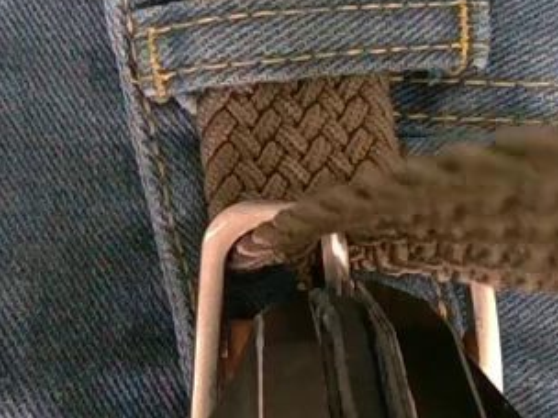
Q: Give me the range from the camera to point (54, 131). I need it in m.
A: 0.12 m
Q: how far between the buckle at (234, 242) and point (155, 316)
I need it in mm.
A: 18 mm
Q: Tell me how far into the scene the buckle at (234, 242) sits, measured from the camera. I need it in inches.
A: 4 in
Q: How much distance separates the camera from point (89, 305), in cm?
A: 11 cm
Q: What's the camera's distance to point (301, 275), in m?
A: 0.10 m
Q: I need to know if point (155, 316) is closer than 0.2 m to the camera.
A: Yes
